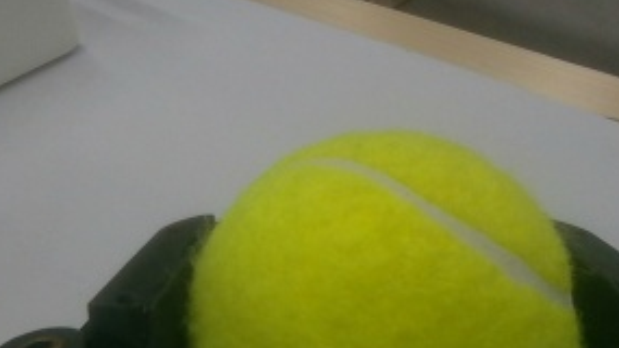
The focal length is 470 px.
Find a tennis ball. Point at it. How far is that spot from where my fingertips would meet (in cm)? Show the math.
Where the fingertips would meet: at (364, 240), depth ≈ 11.2 cm
Tennis ball: at (383, 322), depth ≈ 6.3 cm
Ahead = object depth − fingertip depth = 6.3 − 11.2 = -4.9 cm
Right of the fingertips ≈ -0.1 cm
Down from the fingertips ≈ 0.8 cm
Straight-line distance = √(ahead² + right² + down²) = √((-4.9)² + (-0.1)² + 0.8²) = 5.0 cm
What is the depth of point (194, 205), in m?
0.241
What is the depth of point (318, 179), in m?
0.073
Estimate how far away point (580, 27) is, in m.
1.846
